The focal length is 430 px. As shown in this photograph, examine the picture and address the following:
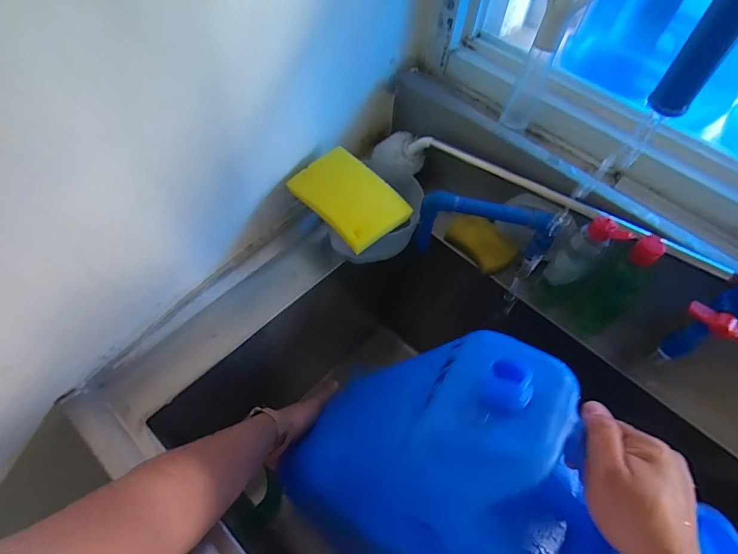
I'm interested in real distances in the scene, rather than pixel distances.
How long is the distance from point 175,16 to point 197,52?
0.04m

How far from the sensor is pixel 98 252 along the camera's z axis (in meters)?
0.43

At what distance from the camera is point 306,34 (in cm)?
47.8

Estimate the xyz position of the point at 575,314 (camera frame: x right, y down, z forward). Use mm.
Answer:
(287, 53, 602)

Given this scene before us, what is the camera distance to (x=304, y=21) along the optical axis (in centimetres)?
46.8

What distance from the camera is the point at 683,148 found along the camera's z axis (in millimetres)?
567

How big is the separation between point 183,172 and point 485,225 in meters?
0.42

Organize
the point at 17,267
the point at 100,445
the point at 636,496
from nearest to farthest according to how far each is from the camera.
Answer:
the point at 636,496, the point at 17,267, the point at 100,445

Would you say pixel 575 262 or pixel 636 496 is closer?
pixel 636 496

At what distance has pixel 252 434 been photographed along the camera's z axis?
1.591ft

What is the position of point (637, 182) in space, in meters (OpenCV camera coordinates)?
(0.359, -0.126, 0.577)

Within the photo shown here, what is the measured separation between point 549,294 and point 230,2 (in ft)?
1.69

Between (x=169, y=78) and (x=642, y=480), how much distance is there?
49.4 centimetres

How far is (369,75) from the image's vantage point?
24.83 inches

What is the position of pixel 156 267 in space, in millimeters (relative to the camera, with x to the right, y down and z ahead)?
(-251, -11, 511)

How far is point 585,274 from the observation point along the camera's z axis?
0.56 meters

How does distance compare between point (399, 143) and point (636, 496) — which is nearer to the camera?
point (636, 496)

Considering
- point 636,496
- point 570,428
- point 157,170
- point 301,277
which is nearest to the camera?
point 636,496

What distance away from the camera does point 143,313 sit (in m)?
0.53

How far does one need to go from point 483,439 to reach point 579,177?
0.39 m

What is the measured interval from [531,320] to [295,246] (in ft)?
1.20

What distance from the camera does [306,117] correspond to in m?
0.56
